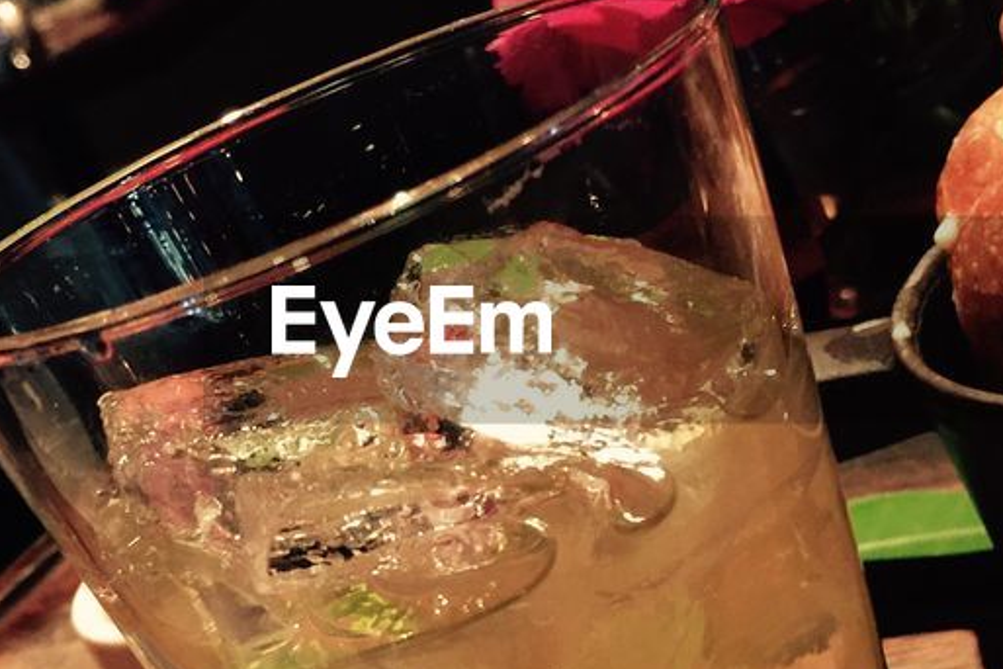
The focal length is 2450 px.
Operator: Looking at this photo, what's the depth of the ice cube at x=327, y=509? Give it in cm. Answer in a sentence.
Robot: The ice cube at x=327, y=509 is at a depth of 22.1 cm.
